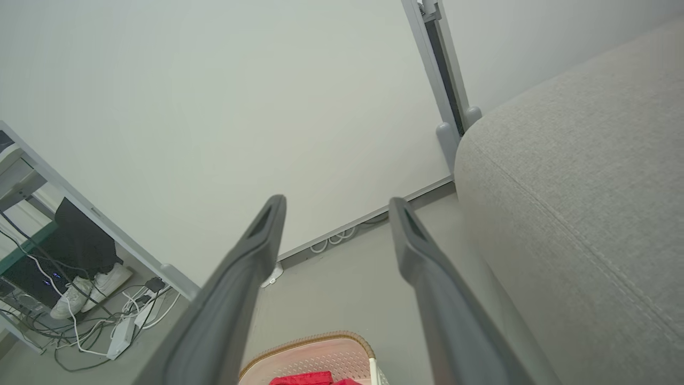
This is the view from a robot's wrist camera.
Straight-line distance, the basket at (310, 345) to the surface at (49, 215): 173.9 centimetres.
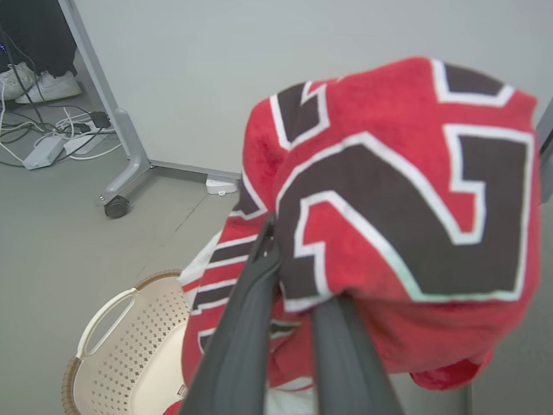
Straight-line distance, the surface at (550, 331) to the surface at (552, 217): 14.4 centimetres.
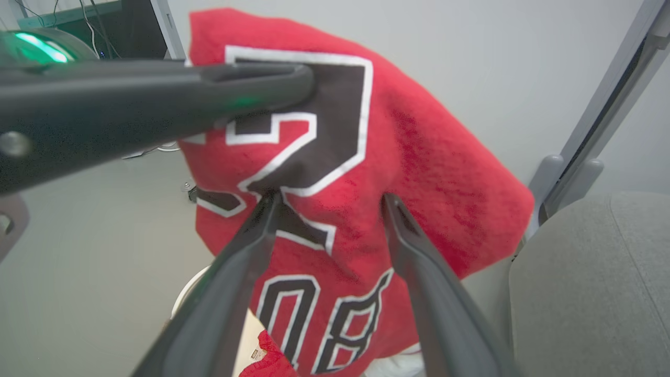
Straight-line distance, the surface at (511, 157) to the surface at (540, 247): 27.1 centimetres.
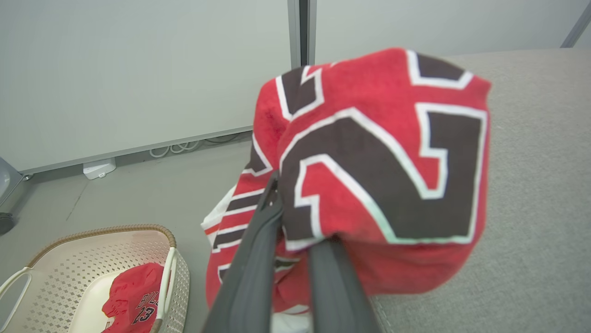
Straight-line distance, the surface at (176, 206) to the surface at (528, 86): 80.0 centimetres.
